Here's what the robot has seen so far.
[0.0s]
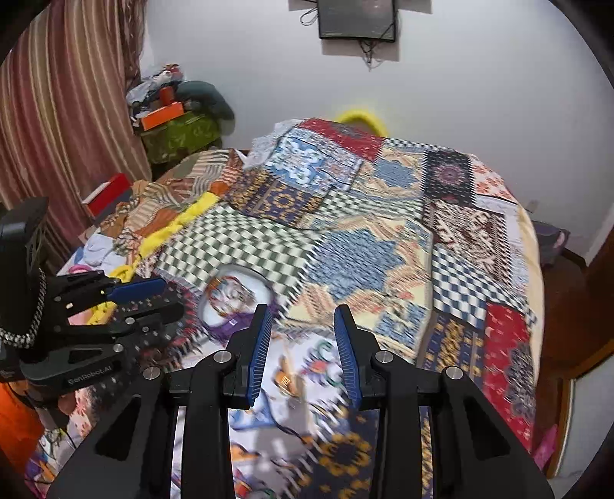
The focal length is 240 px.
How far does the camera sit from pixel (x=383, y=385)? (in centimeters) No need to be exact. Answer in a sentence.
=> That's 7 centimetres.
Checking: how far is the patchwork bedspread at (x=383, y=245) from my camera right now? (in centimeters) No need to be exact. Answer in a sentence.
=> It's 34 centimetres away.
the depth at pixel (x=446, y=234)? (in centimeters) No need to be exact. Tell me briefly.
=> Somewhere near 36 centimetres.
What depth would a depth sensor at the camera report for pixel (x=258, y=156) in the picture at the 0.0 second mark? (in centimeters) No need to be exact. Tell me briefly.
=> 58 centimetres or so.
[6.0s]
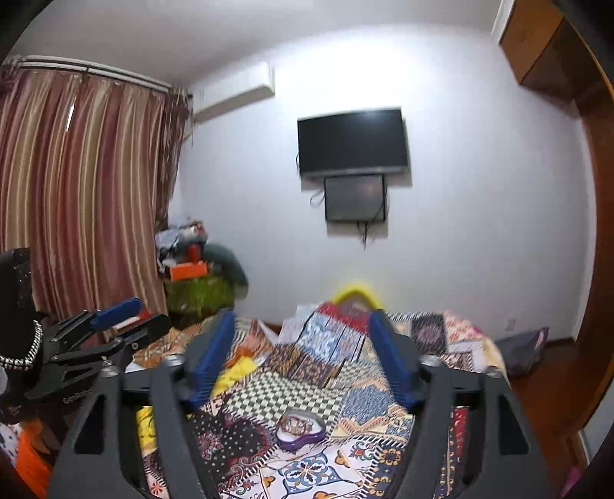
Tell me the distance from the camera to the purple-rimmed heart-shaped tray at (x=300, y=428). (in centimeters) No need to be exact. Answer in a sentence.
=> The purple-rimmed heart-shaped tray at (x=300, y=428) sits about 38 centimetres away.
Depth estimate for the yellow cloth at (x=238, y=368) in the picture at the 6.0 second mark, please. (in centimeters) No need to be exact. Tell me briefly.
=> Roughly 71 centimetres from the viewpoint.
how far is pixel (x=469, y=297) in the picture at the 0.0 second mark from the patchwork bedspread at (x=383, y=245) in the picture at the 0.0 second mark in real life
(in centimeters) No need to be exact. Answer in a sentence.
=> I'd say 15 centimetres.
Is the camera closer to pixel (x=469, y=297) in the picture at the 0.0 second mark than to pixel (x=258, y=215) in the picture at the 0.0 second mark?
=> yep
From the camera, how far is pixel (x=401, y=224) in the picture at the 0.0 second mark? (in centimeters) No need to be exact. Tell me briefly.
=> About 36 centimetres.
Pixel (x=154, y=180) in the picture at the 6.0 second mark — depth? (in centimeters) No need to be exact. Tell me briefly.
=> Estimated at 182 centimetres.
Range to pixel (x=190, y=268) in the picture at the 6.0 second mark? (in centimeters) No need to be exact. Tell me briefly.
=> Maybe 158 centimetres.
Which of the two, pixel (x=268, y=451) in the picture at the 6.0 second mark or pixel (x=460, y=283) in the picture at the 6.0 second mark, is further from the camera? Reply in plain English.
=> Looks like pixel (x=460, y=283) in the picture at the 6.0 second mark.
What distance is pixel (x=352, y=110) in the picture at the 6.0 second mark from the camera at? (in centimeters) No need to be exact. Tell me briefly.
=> Approximately 135 centimetres.
